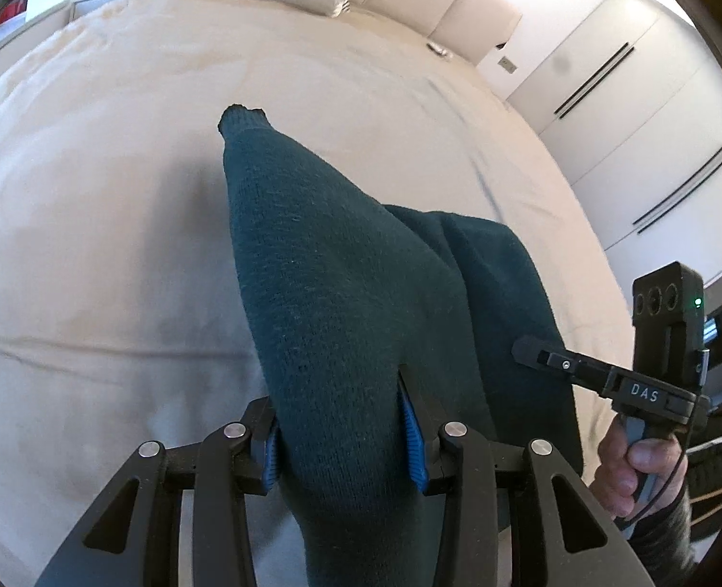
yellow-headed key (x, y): not in the image
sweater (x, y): <334, 295>
